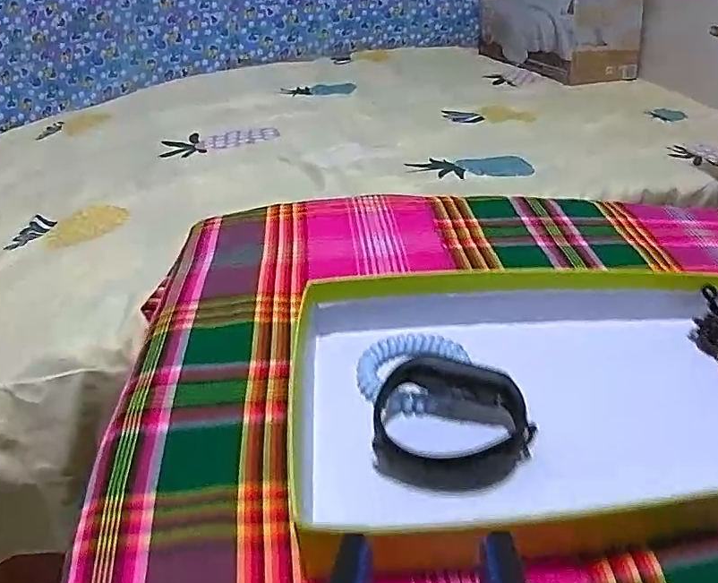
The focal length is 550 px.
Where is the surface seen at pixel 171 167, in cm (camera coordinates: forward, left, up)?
(78.0, 27.9, 19.3)

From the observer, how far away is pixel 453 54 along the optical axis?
4.898 ft

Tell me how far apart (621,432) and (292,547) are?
0.508 ft

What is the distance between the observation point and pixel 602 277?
288mm

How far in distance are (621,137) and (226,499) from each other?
0.955 meters

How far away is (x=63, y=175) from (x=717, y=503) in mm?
948

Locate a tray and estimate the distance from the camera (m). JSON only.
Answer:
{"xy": [575, 522], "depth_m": 0.159}

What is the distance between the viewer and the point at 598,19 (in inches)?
48.88

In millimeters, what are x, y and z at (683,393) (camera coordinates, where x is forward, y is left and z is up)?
(246, -167, -47)

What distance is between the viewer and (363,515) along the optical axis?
7.75 inches

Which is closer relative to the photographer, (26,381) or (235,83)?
(26,381)

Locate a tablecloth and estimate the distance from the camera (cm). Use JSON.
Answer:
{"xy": [217, 419], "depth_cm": 24.5}

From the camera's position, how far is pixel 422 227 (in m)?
0.400

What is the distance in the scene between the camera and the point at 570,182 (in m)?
0.685

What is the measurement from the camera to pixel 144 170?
0.783 metres

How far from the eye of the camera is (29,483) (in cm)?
39.9

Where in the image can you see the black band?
(454, 424)

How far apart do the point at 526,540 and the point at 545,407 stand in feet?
0.289

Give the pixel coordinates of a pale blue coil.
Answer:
(382, 361)

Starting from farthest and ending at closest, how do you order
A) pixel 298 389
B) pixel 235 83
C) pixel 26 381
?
pixel 235 83
pixel 26 381
pixel 298 389

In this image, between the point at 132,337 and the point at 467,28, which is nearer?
the point at 132,337

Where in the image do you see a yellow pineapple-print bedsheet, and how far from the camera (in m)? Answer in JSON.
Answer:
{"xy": [73, 258], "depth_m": 0.555}
